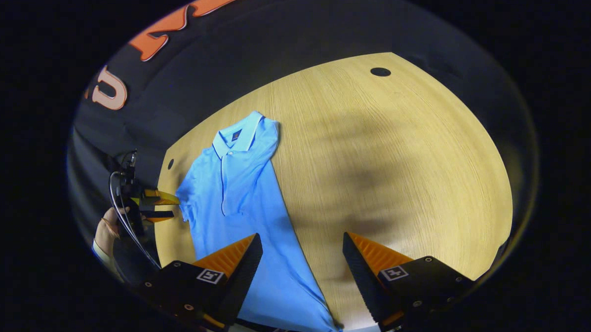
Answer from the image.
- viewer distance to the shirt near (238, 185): 11.7 inches
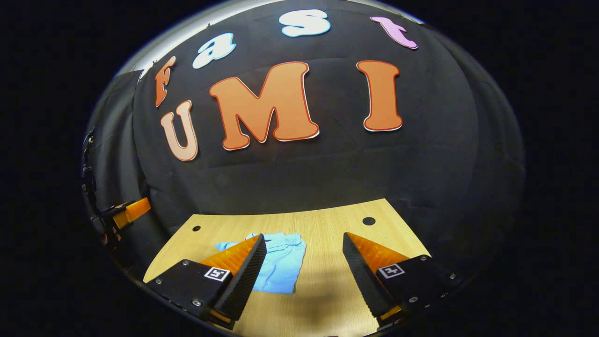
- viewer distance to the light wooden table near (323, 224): 22.4 inches
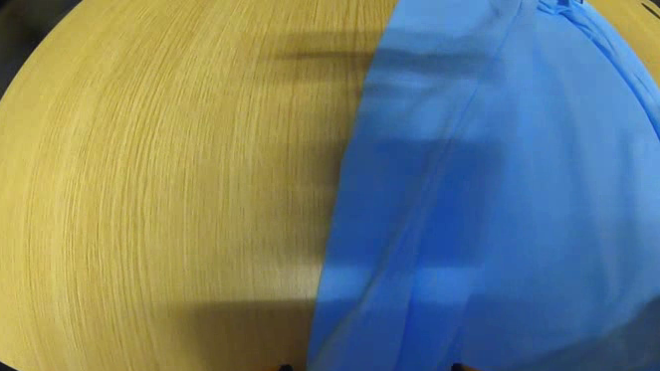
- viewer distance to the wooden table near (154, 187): 6.3 inches
